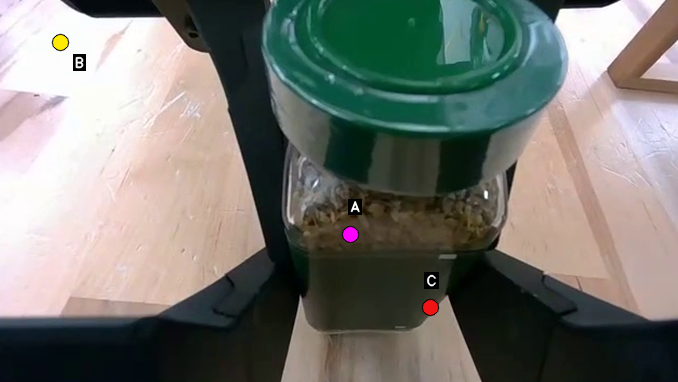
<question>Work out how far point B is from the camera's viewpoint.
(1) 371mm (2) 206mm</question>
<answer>2</answer>
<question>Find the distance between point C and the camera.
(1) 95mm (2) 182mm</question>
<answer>1</answer>
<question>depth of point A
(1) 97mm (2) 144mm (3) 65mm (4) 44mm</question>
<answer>3</answer>
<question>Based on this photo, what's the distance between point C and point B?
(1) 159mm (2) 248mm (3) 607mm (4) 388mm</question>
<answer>2</answer>
